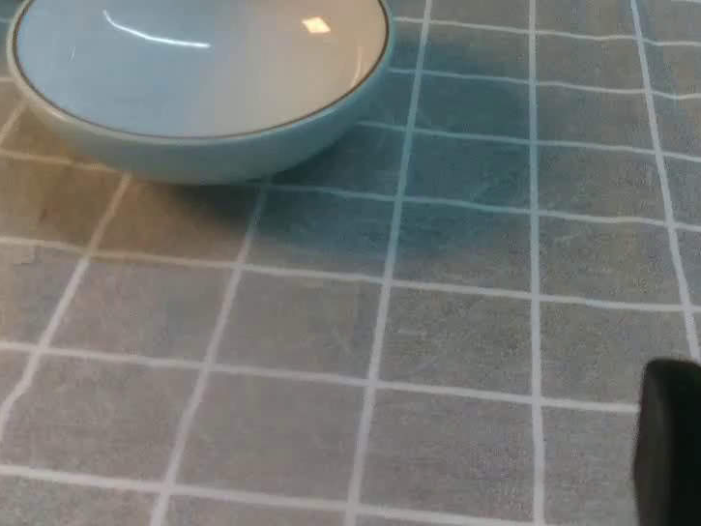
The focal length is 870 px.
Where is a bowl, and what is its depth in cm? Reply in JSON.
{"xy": [198, 52], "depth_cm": 35.1}
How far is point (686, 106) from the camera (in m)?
0.361
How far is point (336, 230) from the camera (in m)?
0.299
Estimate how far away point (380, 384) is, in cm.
25.7
